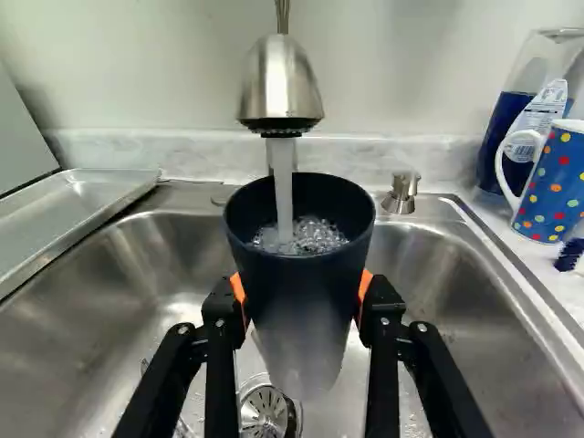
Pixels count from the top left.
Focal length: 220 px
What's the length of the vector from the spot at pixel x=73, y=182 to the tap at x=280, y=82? 55.7 centimeters
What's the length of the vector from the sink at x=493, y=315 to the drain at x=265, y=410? 32.9 centimeters
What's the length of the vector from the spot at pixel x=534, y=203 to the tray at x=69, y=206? 70.9 centimeters
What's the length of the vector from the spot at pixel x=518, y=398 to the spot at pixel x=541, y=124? 32.3 centimeters
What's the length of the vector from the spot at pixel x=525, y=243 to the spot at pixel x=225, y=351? 38.4 centimeters
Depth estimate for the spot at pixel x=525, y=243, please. Somewhere near 28.4 centimeters.
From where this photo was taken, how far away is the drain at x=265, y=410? It's roughly 32.1 centimeters from the lens.
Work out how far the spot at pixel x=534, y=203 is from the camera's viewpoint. I'd estimate 27.3 centimeters.
